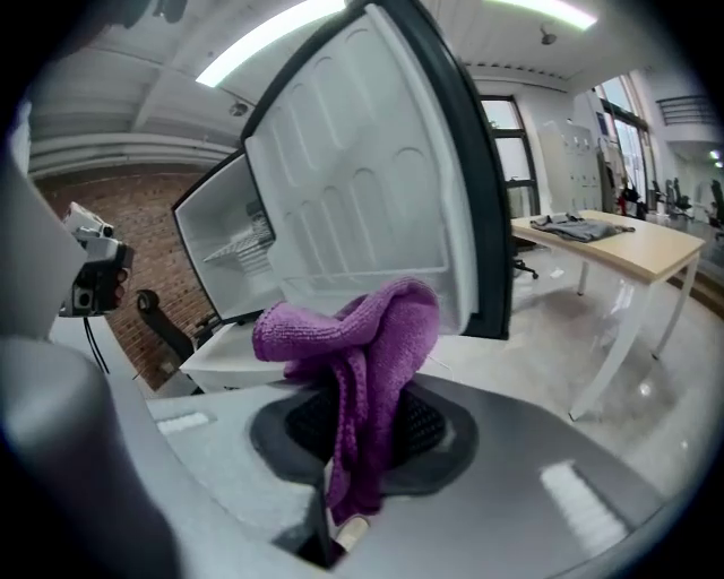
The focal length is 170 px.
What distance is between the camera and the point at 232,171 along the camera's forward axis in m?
0.343

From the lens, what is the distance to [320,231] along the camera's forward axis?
0.247m

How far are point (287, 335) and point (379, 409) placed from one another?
58 mm

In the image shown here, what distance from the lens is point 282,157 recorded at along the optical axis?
21.3 cm

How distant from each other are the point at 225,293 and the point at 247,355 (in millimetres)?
328

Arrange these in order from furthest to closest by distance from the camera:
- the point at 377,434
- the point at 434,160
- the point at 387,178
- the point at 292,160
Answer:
the point at 292,160
the point at 387,178
the point at 434,160
the point at 377,434

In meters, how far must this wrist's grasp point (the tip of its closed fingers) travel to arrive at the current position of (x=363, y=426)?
0.038

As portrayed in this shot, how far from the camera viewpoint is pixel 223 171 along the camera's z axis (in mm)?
321

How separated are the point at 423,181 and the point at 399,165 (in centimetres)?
2.9

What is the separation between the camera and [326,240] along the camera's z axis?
250 millimetres

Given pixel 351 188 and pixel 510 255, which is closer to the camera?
pixel 510 255

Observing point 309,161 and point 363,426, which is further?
point 309,161

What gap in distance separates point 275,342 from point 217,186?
1.943ft

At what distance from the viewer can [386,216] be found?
0.183 metres

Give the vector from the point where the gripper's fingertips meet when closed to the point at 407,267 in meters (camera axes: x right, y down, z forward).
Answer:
(0.057, -0.075, 0.092)

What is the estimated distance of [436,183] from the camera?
137 mm

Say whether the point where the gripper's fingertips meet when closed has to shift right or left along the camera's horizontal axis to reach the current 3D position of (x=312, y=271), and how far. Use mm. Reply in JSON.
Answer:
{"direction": "left", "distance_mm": 90}

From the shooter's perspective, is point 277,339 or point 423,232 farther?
point 423,232

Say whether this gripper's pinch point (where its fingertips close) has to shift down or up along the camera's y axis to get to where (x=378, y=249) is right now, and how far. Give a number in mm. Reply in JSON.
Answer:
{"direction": "up", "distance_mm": 99}

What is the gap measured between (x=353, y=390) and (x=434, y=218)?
0.521ft

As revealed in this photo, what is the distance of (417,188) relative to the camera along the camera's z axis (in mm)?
149

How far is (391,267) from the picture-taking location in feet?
0.695

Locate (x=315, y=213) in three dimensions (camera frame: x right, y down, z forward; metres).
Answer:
(-0.075, -0.107, 0.236)

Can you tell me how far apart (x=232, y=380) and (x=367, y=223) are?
41.1 cm

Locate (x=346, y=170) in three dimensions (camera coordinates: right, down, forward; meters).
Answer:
(-0.022, -0.136, 0.178)

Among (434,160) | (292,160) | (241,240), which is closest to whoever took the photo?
(434,160)

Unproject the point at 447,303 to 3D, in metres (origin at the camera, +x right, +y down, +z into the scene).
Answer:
(0.082, 0.018, 0.162)
